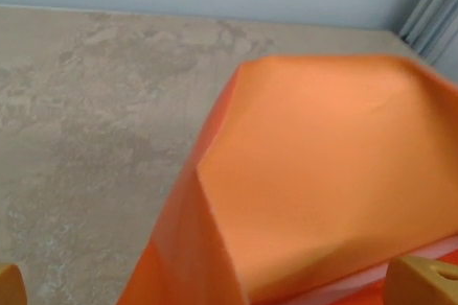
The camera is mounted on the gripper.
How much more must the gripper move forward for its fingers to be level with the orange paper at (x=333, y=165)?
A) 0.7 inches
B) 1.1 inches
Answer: B
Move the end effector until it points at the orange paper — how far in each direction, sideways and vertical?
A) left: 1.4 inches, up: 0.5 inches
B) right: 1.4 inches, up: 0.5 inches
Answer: B
